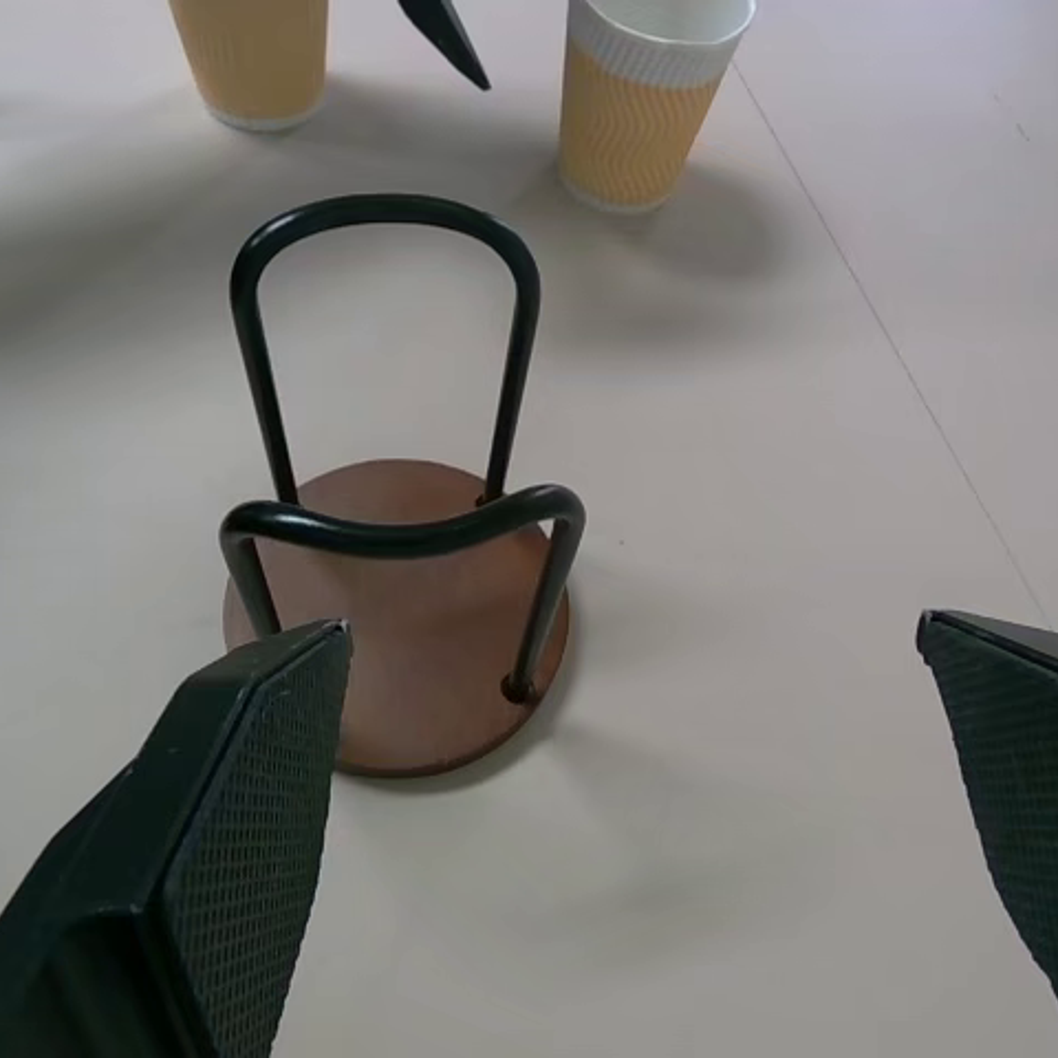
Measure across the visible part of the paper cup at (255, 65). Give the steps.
Actual size ≈ 5.3 cm
Edge pixels: (190, 65), (325, 65)
Apparent size = 325 - 190 = 135 px
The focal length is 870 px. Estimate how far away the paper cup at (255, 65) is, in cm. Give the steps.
Distance = focal length × actual size / apparent size = 870 × 5.3 / 135 = 34.2 cm
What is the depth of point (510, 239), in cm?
20.9
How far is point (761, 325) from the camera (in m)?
0.37
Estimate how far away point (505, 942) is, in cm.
22.9
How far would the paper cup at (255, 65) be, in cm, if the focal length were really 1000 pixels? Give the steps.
Distance = focal length × actual size / apparent size = 1000 × 5.3 / 135 = 39.3 cm
